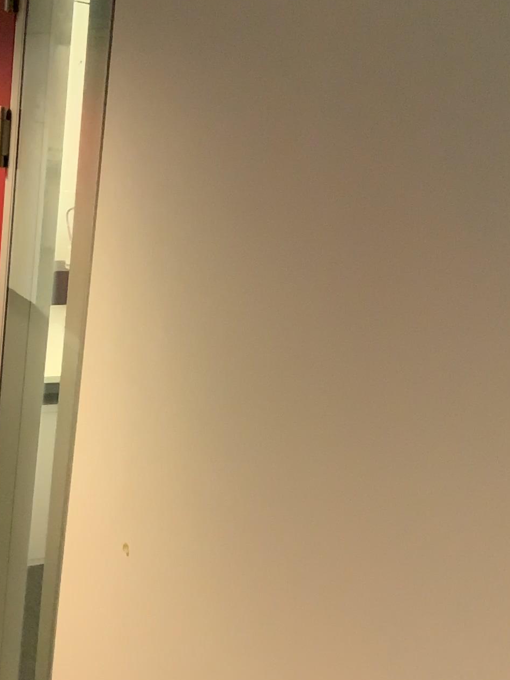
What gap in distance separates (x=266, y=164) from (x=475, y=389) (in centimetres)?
36

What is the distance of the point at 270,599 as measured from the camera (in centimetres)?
88

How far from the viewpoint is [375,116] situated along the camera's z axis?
72cm

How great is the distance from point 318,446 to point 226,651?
0.30 meters

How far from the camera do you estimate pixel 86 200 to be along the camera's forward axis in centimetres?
164

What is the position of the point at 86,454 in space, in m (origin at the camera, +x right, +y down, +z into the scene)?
(-0.26, 0.18, 1.35)

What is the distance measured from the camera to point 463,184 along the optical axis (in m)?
0.63

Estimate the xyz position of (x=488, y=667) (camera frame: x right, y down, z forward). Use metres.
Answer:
(0.17, 0.23, 0.62)

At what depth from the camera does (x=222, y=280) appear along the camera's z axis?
96 cm

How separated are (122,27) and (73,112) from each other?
43 centimetres

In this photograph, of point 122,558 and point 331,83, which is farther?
point 122,558

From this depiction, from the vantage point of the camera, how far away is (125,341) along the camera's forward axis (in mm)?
1194

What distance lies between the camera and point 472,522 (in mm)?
632

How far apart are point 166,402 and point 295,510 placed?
0.30 m

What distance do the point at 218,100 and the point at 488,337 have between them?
48cm

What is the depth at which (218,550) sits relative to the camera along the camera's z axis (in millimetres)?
972

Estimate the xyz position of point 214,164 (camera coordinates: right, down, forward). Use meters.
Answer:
(-0.05, -0.20, 0.97)

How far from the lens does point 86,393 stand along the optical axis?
1.34 meters

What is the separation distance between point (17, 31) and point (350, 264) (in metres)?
1.18
